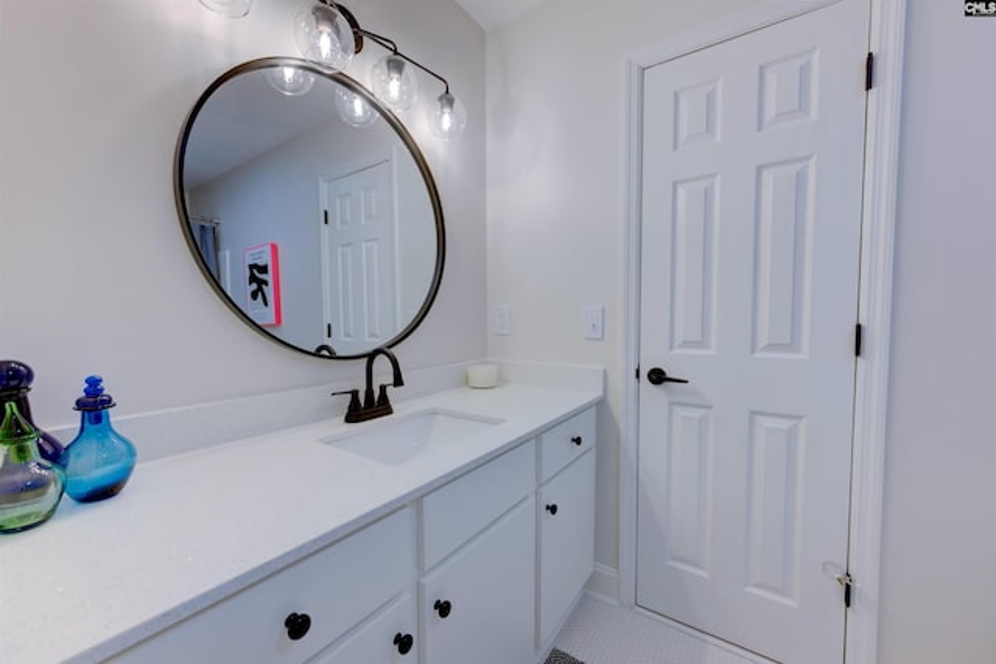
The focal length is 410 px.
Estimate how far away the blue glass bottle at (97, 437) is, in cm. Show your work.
Edge pixels: (101, 377), (73, 500)
Physical size ≈ 23.0 cm
Size in pixels = √((101 - 73)² + (500 - 377)²) = 126 px
Distance from the camera = focal length × physical size / size in pixels = 410 × 23.0 / 126 = 74.8 cm
